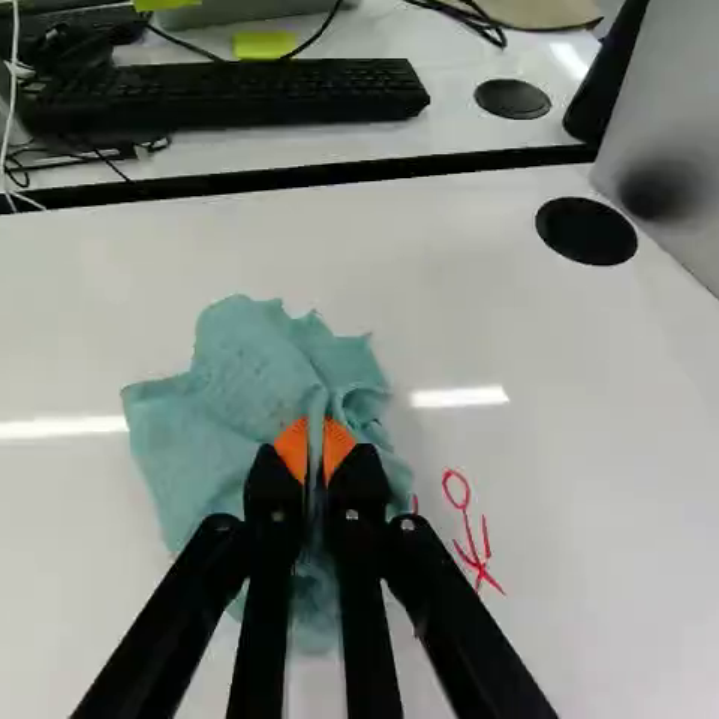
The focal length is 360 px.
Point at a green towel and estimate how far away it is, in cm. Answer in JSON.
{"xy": [193, 445], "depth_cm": 20.2}
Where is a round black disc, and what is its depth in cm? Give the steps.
Position in the image: (505, 98)
Opposite edges: (475, 99), (548, 99)
Apparent span = 548 - 475 = 73 px
Physical span ≈ 8.9 cm
Distance from the camera = focal length * physical span / apparent span = 360 * 8.9 / 73 = 43.9 cm
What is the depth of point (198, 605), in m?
0.10
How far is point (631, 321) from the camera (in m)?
0.28
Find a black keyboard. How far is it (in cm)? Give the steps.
Position in the image: (140, 98)
Opposite edges: (22, 108), (420, 83)
Apparent span = sqrt((420 - 22)^2 + (108 - 83)^2) = 399 px
Physical span ≈ 43.7 cm
Distance from the camera = focal length * physical span / apparent span = 360 * 43.7 / 399 = 39.4 cm
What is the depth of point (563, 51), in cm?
47.9
